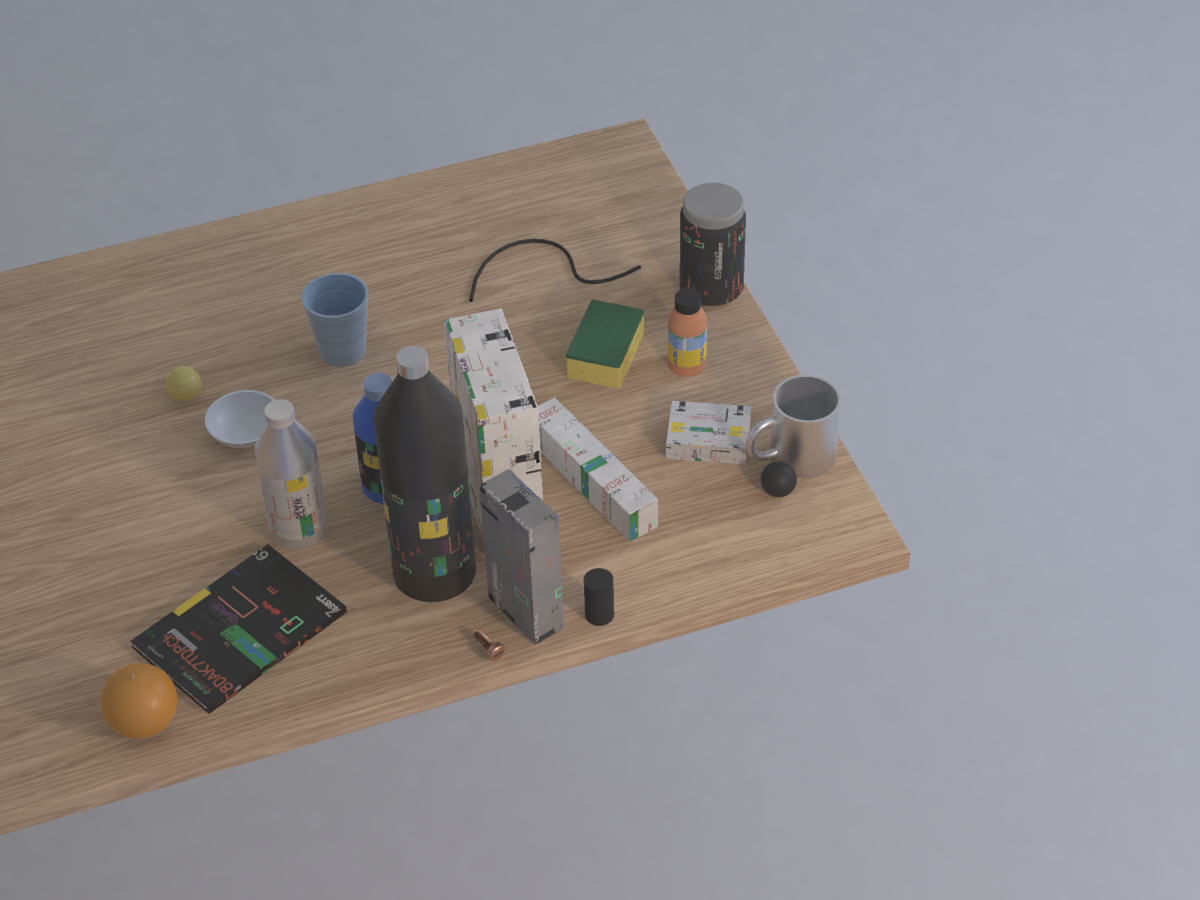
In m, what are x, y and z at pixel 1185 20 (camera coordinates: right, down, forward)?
(1.096, -0.804, 4.339)

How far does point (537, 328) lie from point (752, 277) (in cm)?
120.3

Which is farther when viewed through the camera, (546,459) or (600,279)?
(600,279)

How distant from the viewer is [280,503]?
7.951 feet

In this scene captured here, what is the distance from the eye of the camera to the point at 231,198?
4026 mm

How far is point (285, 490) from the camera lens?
240.8 cm

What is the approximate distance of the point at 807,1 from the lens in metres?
4.404

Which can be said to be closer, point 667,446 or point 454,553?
point 454,553

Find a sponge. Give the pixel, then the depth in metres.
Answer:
(605, 343), 2.633 metres

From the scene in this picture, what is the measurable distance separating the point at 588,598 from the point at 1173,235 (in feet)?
6.234

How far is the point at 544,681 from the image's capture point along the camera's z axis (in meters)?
3.268

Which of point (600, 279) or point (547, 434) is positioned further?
point (600, 279)

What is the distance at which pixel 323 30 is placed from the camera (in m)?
4.368

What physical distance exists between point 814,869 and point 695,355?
0.797 m

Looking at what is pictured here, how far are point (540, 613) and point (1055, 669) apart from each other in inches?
45.92

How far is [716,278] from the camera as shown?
8.828 feet

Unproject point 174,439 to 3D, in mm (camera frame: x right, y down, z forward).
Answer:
(-476, -12, 2592)

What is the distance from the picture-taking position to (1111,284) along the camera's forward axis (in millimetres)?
3829

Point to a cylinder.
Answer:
[599, 596]
